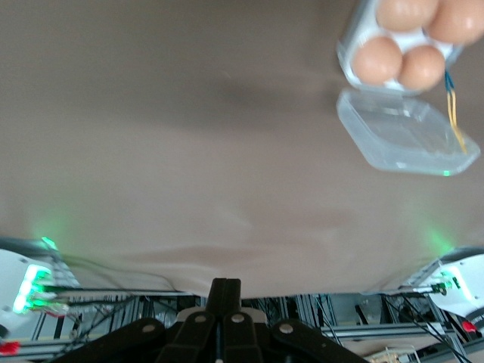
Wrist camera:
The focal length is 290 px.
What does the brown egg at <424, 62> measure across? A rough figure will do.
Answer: approximately 0.04 metres
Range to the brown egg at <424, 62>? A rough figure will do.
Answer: approximately 0.26 metres
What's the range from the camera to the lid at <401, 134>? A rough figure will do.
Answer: approximately 0.27 metres
